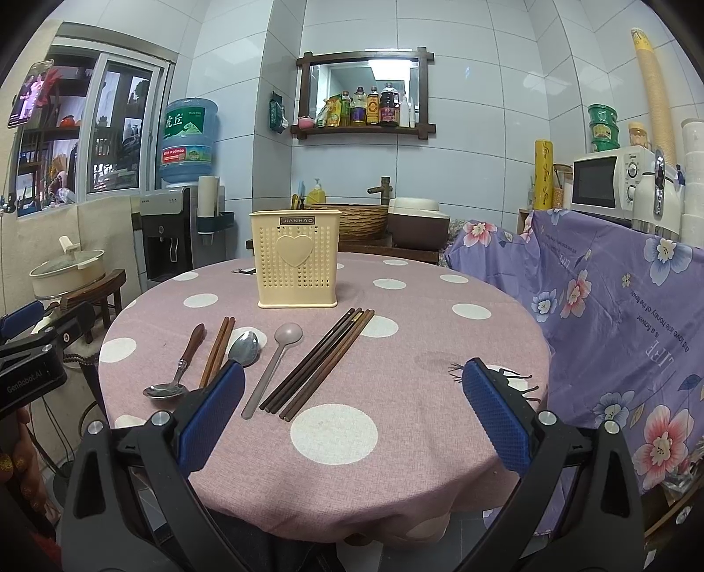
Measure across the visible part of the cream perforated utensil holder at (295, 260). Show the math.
Real size: about 13.0 cm
Edges: (254, 258), (336, 258)
Size in the image = 336 - 254 = 82 px
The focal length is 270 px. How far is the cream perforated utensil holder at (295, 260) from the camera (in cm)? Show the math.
Depth = focal length * real size / size in the image = 270 * 13.0 / 82 = 42.8 cm
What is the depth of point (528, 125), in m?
1.063
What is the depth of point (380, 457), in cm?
17.2
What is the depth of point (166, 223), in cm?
90.2
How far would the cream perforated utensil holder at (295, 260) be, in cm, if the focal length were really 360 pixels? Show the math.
Depth = focal length * real size / size in the image = 360 * 13.0 / 82 = 57.1 cm
